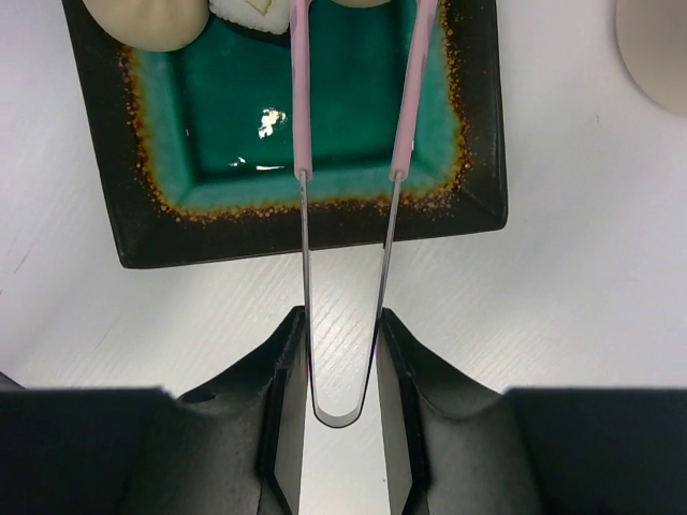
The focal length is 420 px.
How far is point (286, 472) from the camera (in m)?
0.083
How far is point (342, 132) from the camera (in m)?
0.222
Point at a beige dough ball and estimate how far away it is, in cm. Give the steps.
Pixel: (156, 26)
Endpoints: (101, 25), (204, 25)
Apparent size = 204 - 101 = 103 px
Actual size ~ 4.6 cm
Depth = focal length * actual size / apparent size = 420 * 4.6 / 103 = 18.8 cm
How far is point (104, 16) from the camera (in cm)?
18.8
